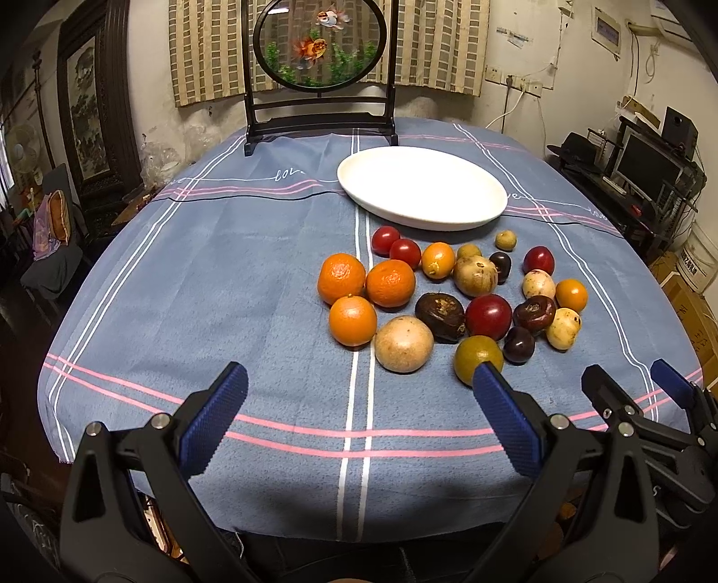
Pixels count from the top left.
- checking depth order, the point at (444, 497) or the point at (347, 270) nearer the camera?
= point at (444, 497)
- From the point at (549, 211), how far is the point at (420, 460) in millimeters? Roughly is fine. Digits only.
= 439
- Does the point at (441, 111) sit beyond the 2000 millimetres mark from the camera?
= No.
